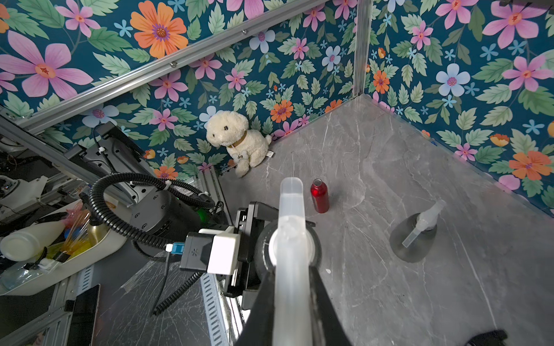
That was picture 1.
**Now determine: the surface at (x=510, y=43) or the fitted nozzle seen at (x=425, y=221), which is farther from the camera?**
the surface at (x=510, y=43)

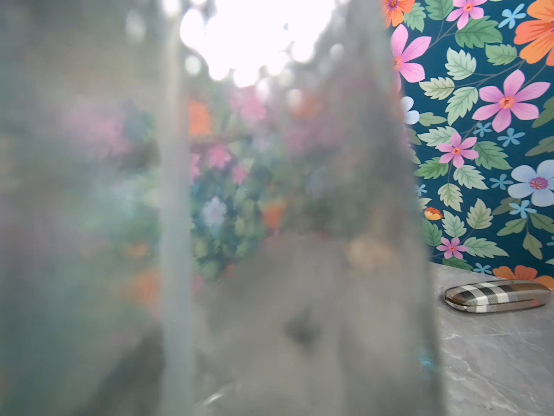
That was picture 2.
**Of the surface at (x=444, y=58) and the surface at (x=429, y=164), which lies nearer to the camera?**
the surface at (x=444, y=58)

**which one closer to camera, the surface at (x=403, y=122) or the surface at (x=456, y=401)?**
the surface at (x=456, y=401)

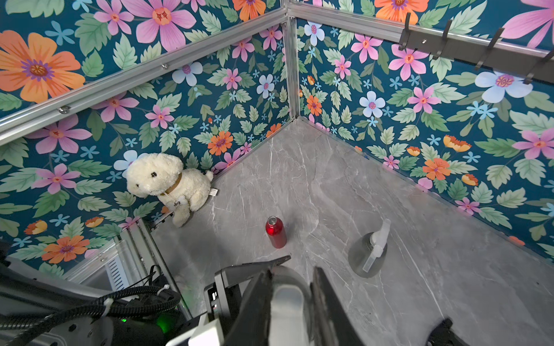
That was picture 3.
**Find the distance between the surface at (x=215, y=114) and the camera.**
0.668m

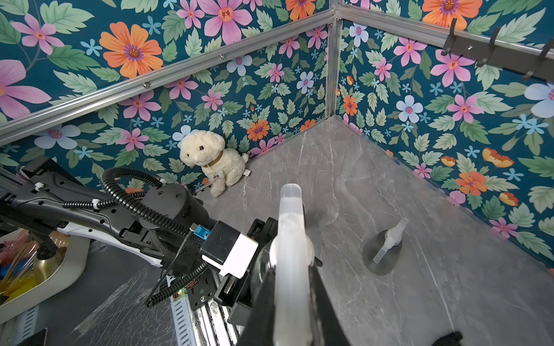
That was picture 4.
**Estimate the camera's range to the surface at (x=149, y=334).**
0.497m

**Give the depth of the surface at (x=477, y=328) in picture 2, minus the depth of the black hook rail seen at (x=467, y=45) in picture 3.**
0.060m

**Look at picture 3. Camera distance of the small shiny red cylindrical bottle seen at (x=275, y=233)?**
0.502m

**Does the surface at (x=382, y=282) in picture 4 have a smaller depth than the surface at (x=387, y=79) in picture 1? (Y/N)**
Y

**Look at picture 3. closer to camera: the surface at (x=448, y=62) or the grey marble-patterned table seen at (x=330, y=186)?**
the surface at (x=448, y=62)

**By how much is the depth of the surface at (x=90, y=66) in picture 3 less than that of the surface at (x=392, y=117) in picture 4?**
0.286m

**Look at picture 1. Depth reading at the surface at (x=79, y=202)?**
0.735m

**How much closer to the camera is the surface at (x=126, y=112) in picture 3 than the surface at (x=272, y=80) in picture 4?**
0.228m

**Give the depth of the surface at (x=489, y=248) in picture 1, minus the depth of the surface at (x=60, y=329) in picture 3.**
0.265m

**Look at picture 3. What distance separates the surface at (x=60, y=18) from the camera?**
0.350m

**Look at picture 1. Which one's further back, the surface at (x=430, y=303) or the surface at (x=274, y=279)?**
the surface at (x=430, y=303)

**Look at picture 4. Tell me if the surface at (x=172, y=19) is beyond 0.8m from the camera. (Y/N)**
N

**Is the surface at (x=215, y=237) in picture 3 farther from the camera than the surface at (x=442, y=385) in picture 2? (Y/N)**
Y

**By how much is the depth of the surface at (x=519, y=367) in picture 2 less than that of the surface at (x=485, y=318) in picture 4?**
0.063m

